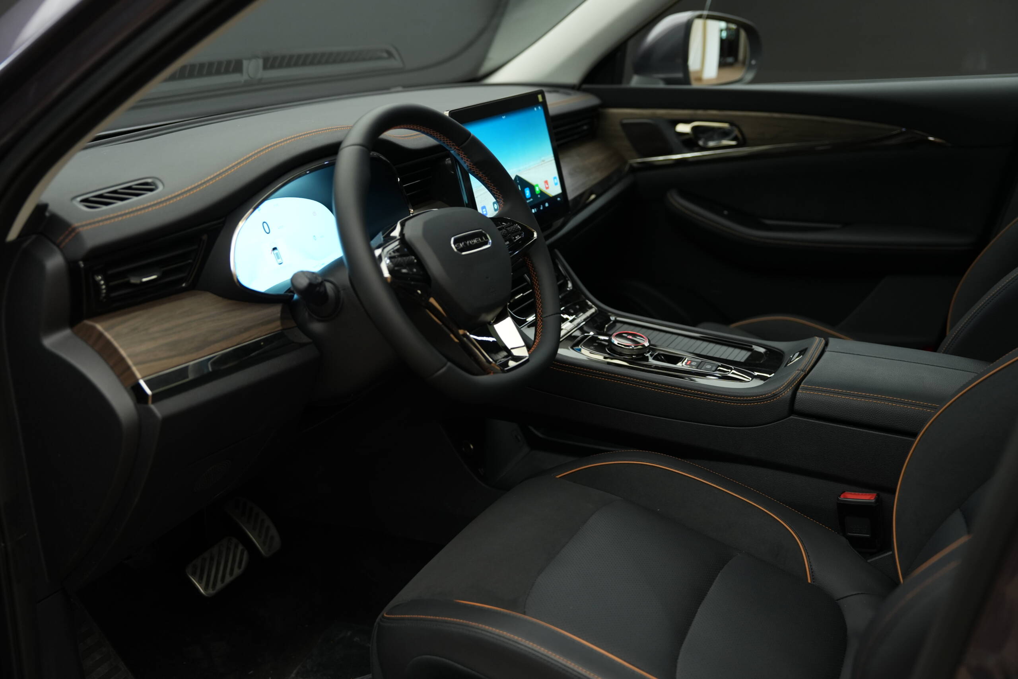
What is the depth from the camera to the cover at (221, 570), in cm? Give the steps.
Edge pixels: (194, 584), (245, 547)
True span across the view ≈ 9.3 cm
Apparent span = sqrt((245 - 194)^2 + (584 - 547)^2) = 63 px
Focal length ≈ 1070 px
Distance from the camera = focal length * true span / apparent span = 1070 * 9.3 / 63 = 158.0 cm
